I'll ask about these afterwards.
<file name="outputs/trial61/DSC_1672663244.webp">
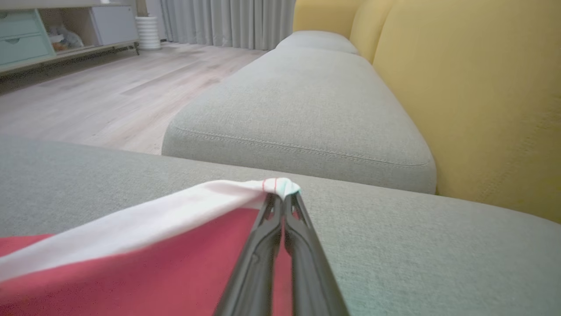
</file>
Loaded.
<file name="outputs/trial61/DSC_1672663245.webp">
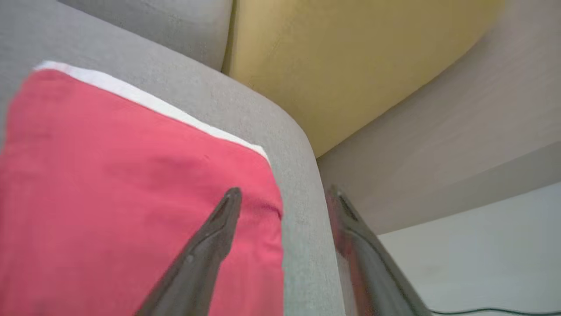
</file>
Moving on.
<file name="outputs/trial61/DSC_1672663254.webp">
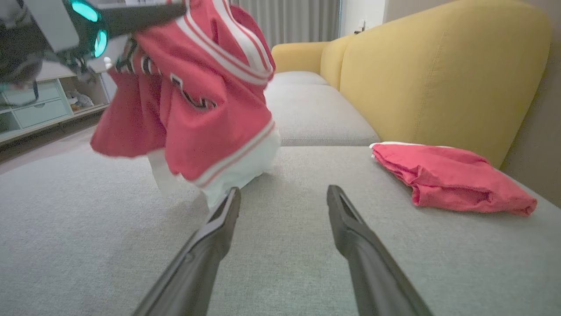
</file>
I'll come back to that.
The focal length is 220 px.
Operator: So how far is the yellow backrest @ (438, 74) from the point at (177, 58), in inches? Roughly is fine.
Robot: Looks like 23 inches.
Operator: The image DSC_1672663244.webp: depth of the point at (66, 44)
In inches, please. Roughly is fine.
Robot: The camera is 73 inches from the point at (66, 44).
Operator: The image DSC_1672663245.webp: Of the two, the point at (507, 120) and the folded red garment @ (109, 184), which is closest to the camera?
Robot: The folded red garment @ (109, 184) is closest.
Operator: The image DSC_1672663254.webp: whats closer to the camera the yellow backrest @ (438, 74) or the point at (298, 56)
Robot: Should be the yellow backrest @ (438, 74).
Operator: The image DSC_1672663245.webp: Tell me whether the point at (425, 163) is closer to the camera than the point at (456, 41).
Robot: No.
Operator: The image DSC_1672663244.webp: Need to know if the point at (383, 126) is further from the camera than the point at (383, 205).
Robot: Yes.
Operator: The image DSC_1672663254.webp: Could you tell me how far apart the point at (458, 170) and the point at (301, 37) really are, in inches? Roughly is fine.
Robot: Roughly 140 inches in a straight line.
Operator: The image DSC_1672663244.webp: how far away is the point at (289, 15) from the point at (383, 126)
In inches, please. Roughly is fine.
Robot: That's roughly 122 inches.
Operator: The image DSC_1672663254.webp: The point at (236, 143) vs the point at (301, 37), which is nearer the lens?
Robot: The point at (236, 143) is closer.
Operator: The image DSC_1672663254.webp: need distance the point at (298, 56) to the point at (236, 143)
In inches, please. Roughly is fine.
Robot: Somewhere around 107 inches.
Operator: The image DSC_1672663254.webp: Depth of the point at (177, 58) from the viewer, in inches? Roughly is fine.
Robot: About 8 inches from the camera.
